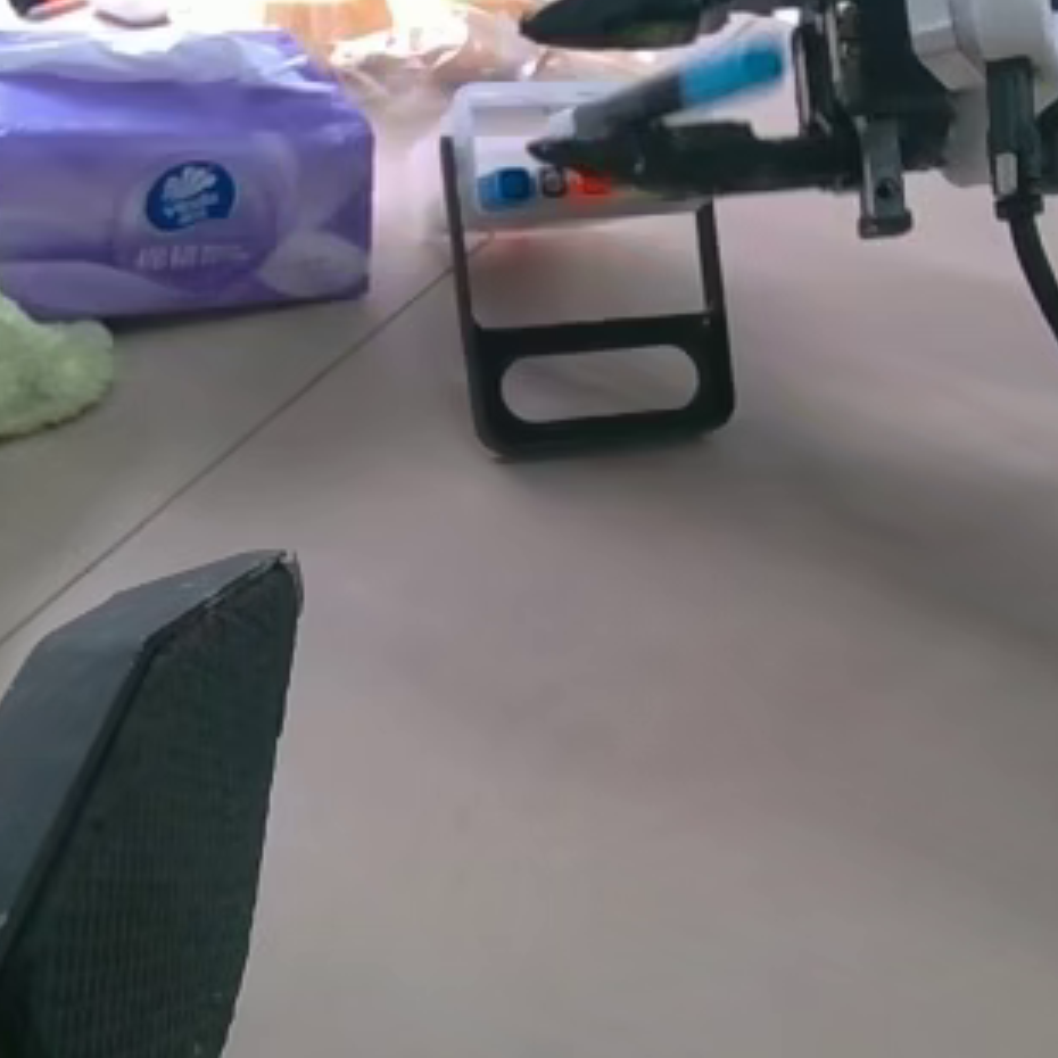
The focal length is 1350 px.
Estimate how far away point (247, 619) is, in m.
0.089
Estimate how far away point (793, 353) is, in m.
0.437
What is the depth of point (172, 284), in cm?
40.3
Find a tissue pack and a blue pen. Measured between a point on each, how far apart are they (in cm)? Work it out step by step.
Tissue pack: at (148, 172), depth ≈ 38.0 cm
Blue pen: at (691, 76), depth ≈ 33.6 cm
Gap across the image ≈ 15.2 cm
Depth gap = 38.0 - 33.6 = 4.4 cm
Distance = √(gap across the image² + depth gap²) = √(15.2² + 4.4²) = 15.8 cm
